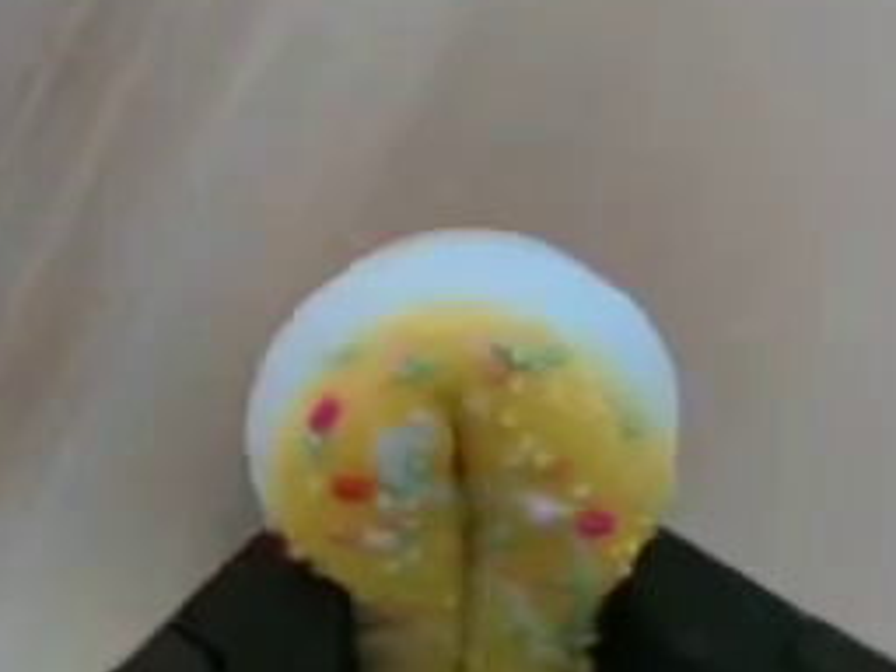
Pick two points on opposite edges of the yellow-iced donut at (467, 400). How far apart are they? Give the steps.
Physical size ≈ 2.7 cm
Opposite edges: (254, 462), (606, 589)
Size in the image = sqrt((606 - 254)^2 + (589 - 462)^2) = 374 px
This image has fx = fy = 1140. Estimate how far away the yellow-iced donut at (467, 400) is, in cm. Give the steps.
Distance = focal length * physical size / size in the image = 1140 * 2.7 / 374 = 8.2 cm
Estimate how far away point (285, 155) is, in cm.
12.0
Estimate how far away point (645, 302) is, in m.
0.13
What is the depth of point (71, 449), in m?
0.12
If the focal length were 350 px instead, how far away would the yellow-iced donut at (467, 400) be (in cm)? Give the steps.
Distance = focal length * physical size / size in the image = 350 * 2.7 / 374 = 2.5 cm
